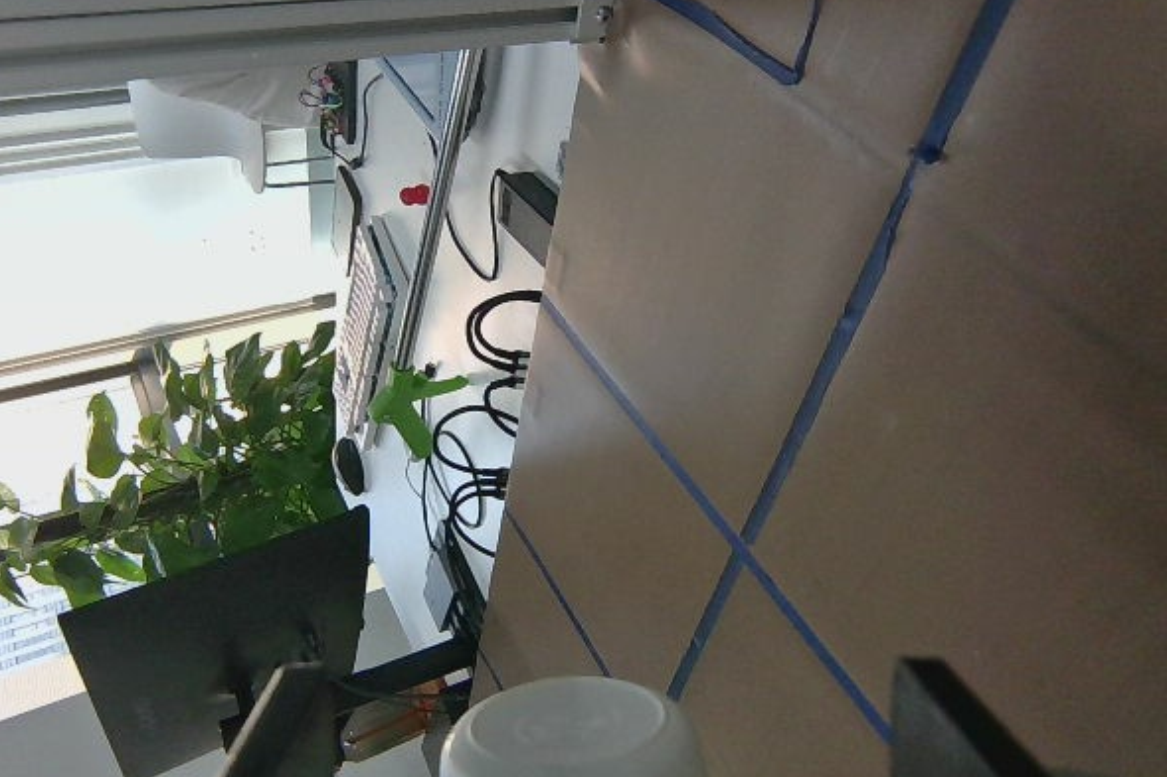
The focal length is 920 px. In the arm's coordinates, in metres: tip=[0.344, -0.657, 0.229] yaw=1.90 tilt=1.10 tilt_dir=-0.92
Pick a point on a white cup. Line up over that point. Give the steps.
White cup: pixel (574, 754)
Where the gripper would land: right of the picture
Offset right in the picture ≈ -0.019 m
Offset up in the picture ≈ -0.038 m
Picture right, in the arm's axes = (cos(yaw), sin(yaw)) = (cos(1.90), sin(1.90)) = (-0.323, 0.946)
Picture up, in the arm's axes = (-sin(yaw), cos(yaw)) = (-0.946, -0.323)
Move = offset right × picture right + offset up × picture up = -0.019 × (-0.323, 0.946) + (-0.038) × (-0.946, -0.323) = (0.042, -0.006) m
Goal = tip + move = (0.344, -0.657) + (0.042, -0.006) = (0.386, -0.663) m
Length of the move = √(0.042² + (-0.006)²) = 0.042 m
Lined up already (within 0.02 m)? 0.042 ≥ 0.02, so no
